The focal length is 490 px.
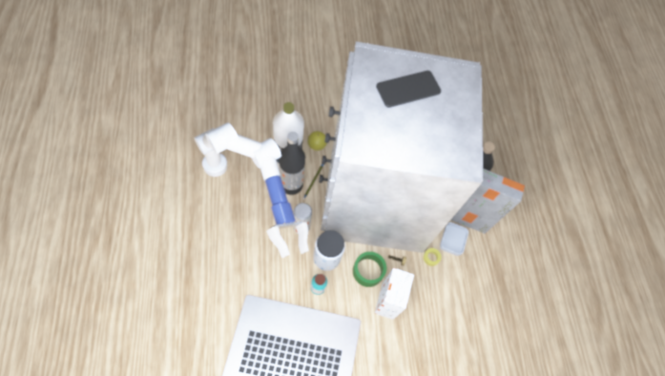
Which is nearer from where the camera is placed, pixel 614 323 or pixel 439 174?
pixel 439 174

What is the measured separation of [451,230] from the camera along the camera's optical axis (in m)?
1.549

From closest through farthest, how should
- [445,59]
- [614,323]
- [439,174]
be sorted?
[439,174]
[445,59]
[614,323]

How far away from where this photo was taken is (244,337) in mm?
1351

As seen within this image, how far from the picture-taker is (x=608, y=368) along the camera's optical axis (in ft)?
4.624

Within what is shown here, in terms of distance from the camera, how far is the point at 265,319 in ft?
4.515

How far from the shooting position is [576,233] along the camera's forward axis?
1587mm

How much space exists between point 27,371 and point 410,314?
40.48 inches

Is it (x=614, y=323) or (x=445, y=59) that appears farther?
(x=614, y=323)

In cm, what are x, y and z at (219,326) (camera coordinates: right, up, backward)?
(-31.2, -38.6, -136.9)

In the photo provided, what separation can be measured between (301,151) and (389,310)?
50.8 centimetres

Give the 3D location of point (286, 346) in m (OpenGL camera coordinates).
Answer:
(-0.125, -0.438, -1.349)

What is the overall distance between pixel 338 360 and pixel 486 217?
60.5 cm

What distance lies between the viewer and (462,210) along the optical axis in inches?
58.45

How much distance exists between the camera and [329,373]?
132.9 cm

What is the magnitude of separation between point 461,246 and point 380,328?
1.217 feet

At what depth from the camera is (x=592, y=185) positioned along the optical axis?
167.1 cm

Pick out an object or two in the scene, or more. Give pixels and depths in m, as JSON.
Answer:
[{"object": "jar", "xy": [328, 250], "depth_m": 1.343}, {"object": "laptop", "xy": [287, 360], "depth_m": 1.335}, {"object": "phone", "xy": [408, 89], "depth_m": 1.131}]
